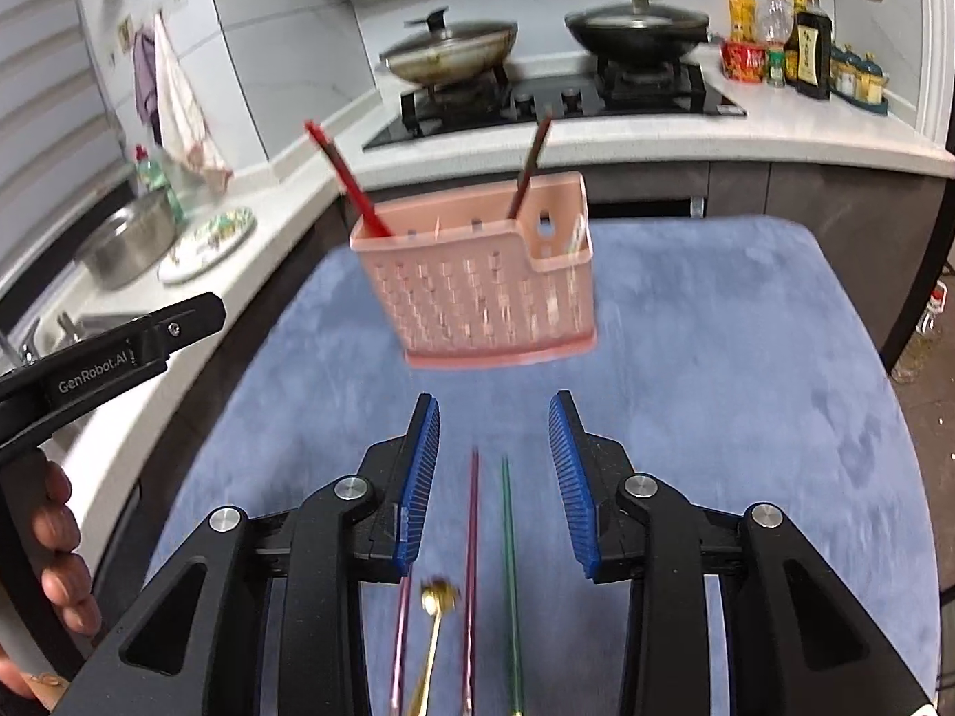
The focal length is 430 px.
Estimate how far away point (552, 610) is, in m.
0.222
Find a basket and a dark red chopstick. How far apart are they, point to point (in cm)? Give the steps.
Basket: pixel (473, 288), depth: about 33.3 cm
Dark red chopstick: pixel (373, 223), depth: about 35.1 cm
Difference in the image plane: about 10.4 cm
Depth difference = 35.1 - 33.3 = 1.8 cm
Distance = sqrt(difference in the image plane^2 + depth difference^2) = sqrt(10.4^2 + 1.8^2) = 10.6 cm
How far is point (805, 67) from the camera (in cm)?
68.2
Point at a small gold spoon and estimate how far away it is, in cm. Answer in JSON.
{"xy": [439, 592], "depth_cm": 23.3}
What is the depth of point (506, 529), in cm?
27.3
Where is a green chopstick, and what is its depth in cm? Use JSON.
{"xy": [508, 508], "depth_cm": 28.6}
